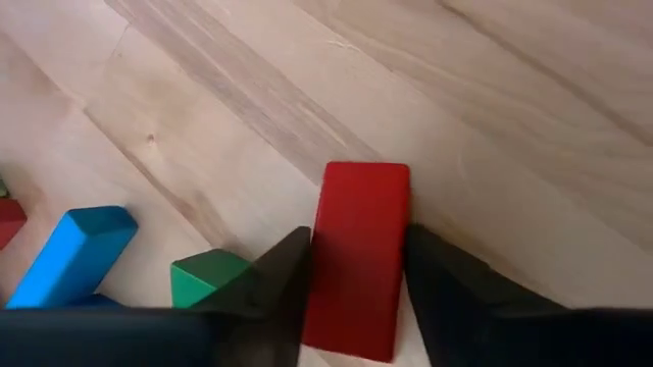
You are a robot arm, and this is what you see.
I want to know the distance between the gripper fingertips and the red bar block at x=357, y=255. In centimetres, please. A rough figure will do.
2
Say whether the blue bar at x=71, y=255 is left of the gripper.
yes
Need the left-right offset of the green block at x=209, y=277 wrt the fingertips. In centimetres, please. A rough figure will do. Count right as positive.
-4
